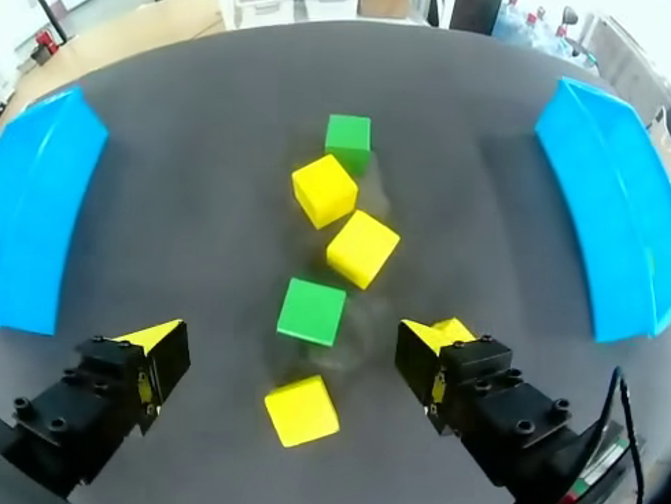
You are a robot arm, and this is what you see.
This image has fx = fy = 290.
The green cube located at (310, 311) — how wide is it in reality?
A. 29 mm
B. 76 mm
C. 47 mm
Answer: A. 29 mm
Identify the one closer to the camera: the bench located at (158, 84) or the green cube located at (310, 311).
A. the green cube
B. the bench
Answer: A. the green cube
